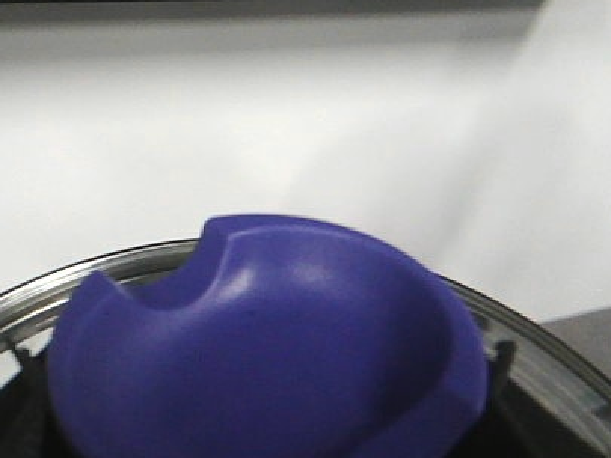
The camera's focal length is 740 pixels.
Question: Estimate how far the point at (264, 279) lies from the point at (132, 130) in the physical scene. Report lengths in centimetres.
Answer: ~32.5 centimetres

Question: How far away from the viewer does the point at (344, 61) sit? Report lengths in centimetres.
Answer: ~45.9 centimetres

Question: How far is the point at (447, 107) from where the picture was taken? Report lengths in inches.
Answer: ~20.1 inches

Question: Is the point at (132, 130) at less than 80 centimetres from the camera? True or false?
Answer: true

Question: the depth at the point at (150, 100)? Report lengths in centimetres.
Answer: ~41.6 centimetres

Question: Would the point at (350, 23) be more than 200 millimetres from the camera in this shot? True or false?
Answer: true

